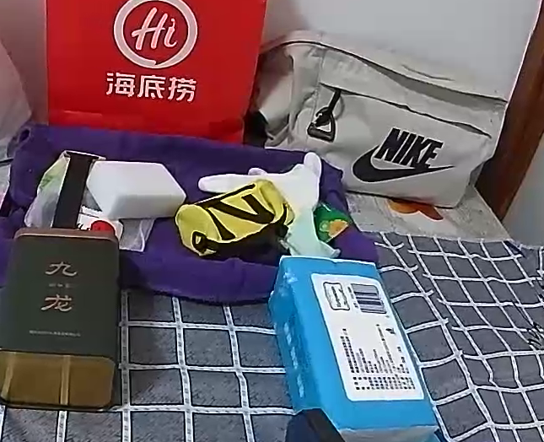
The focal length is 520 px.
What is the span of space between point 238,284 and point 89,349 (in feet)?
0.52

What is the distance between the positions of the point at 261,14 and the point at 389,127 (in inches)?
7.90

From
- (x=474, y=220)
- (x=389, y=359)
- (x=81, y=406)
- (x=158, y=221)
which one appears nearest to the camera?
(x=81, y=406)

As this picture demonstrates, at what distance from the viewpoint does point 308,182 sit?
20.51 inches

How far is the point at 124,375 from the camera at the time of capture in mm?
346

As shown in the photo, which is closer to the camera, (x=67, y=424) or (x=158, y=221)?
(x=67, y=424)

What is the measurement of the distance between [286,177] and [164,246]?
0.14 m

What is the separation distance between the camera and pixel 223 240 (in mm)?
450

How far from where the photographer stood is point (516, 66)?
78.5 centimetres

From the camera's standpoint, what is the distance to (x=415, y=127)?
0.62 metres

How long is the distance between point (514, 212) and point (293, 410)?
681 mm

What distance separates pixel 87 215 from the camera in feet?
1.43

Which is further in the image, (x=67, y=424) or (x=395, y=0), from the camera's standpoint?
(x=395, y=0)

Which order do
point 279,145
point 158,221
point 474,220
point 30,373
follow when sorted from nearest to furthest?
point 30,373, point 158,221, point 279,145, point 474,220

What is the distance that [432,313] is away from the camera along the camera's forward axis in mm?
488

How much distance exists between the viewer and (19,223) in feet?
1.35

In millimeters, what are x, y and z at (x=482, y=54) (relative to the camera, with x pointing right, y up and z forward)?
(353, 264, 757)

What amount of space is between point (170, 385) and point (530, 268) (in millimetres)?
518

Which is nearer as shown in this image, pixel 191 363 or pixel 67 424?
pixel 67 424

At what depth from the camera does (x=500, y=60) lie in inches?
30.37

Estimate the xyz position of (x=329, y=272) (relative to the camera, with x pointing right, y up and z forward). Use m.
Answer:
(0.046, -0.039, 0.412)

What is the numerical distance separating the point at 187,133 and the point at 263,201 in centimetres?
13.7

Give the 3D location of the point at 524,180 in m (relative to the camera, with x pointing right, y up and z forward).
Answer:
(0.455, 0.080, 0.843)
